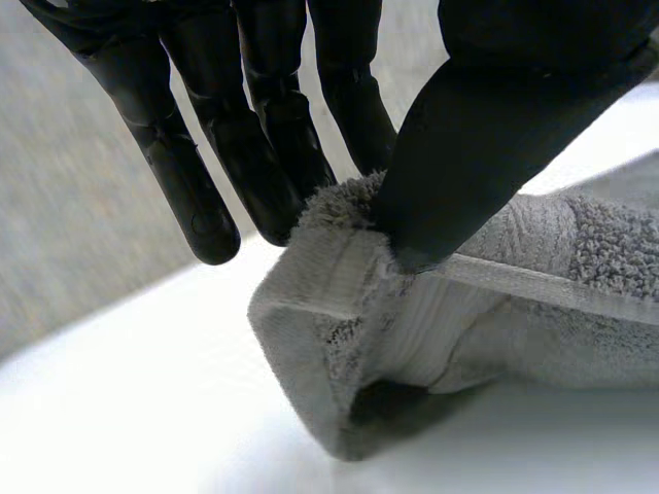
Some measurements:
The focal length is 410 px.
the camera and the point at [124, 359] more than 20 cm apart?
yes
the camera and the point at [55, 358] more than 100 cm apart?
no
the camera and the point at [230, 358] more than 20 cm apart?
yes
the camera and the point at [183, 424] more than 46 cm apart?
no
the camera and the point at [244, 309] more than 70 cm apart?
no
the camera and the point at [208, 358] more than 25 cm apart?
yes
